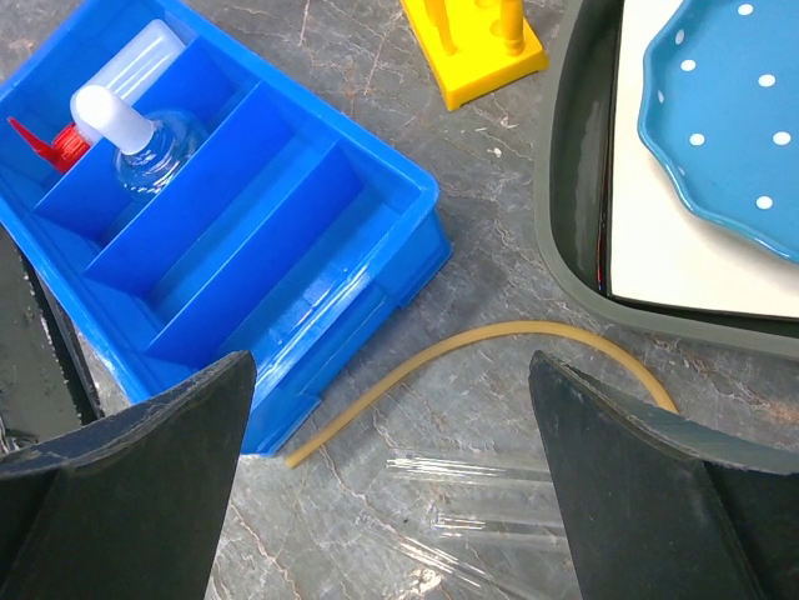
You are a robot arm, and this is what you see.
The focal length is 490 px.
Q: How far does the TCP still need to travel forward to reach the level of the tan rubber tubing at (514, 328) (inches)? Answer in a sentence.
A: The approach depth from the fingertips to the tan rubber tubing at (514, 328) is about 4.1 in.
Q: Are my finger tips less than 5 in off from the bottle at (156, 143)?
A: No
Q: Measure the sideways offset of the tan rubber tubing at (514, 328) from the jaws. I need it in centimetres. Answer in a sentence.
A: The left-right offset of the tan rubber tubing at (514, 328) with respect to the end effector is 7.7 cm right.
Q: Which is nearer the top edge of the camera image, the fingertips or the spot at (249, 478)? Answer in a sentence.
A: The fingertips are closer to the top edge than the spot at (249, 478).
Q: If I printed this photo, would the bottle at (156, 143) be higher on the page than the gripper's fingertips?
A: Yes.
